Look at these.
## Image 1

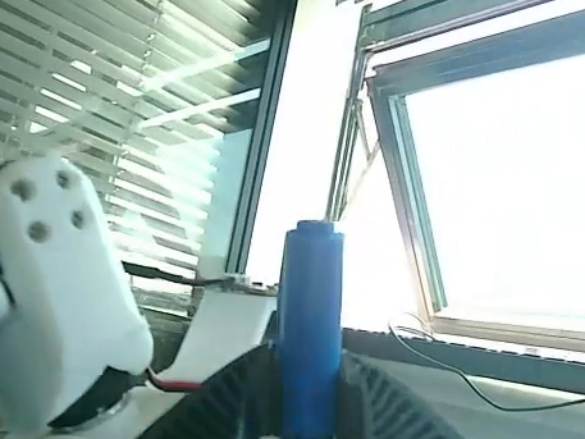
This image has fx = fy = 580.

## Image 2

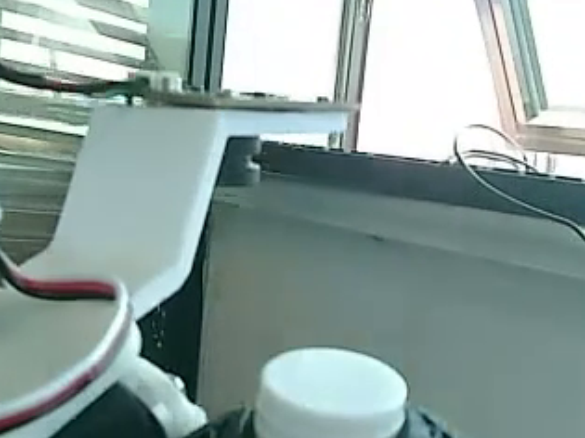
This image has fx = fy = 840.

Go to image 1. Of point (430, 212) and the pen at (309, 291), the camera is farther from point (430, 212).
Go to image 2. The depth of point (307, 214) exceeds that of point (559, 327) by 0.141 m.
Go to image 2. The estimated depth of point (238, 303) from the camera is 0.720 m.
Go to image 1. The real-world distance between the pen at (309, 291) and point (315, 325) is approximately 0.008 m.
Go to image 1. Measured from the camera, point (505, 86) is 0.855 m away.
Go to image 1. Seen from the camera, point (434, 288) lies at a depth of 1.056 m.
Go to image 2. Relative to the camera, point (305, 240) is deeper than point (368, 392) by 0.540 m.
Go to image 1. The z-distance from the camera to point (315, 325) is 0.122 m.
